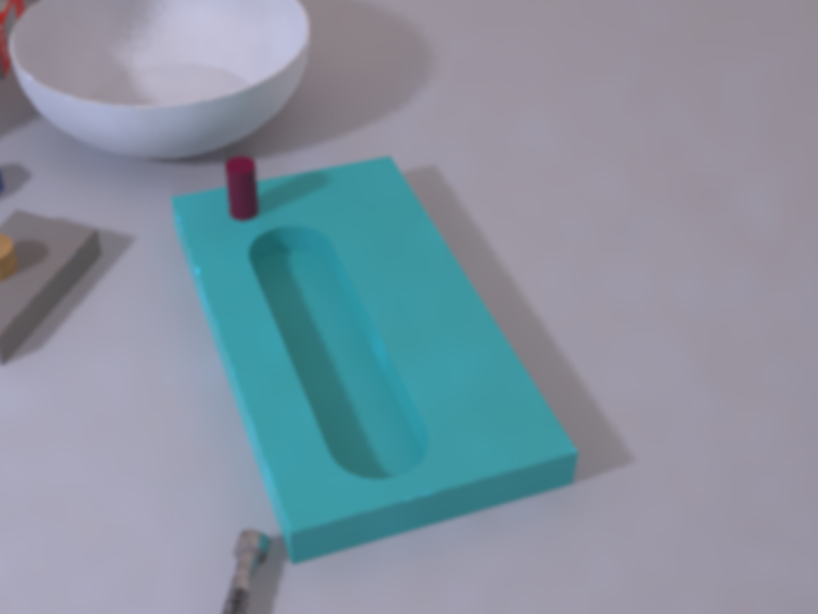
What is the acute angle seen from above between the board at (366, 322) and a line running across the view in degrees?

69

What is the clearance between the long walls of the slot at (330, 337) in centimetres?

3.0

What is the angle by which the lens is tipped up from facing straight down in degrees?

48

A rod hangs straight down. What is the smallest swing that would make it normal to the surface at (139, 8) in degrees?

66

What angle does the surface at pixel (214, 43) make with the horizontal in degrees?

43

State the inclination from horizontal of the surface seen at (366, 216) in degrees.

0

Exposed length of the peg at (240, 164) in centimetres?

2.1

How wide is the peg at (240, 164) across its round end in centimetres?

1.1

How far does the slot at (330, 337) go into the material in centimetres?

1.1

